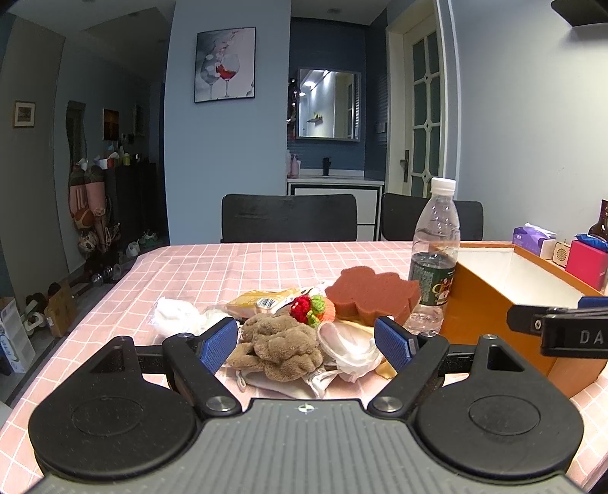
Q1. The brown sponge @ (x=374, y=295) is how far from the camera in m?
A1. about 0.358 metres

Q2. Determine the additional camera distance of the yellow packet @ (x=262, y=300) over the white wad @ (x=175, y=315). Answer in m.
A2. about 0.080 metres

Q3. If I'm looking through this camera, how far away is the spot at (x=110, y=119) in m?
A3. about 2.536 metres

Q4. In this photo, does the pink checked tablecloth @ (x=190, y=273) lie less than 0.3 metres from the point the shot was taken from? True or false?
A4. false

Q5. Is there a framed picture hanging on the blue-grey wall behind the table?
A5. Yes, a framed picture hangs on that wall.

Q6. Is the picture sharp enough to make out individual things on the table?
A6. Yes, the items on the table are reasonably clear and evenly lit.

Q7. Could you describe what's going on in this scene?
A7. A dark gripper reaches over a table covered with a pink cloth, where a pile of mixed items sits beside a clear bottle and an open box. Behind the table are black chairs, a washbasin area with a mirror, and a door with glass panes.

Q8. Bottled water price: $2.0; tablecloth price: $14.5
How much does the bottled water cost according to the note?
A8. $2.0

